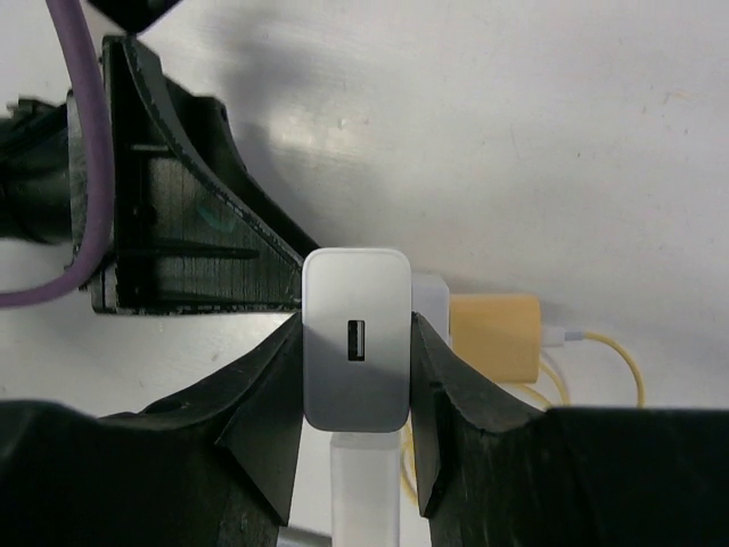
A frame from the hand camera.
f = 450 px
Is the width of the white plug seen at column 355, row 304 smaller than 0.05 m? (yes/no) yes
in this photo, which way does the yellow block seen at column 494, row 327 have to slide to end up at the white plug: right or left? left
If the yellow block seen at column 494, row 327 stays put, does the white plug need a nudge closer to the camera or farther from the camera to meet it? farther
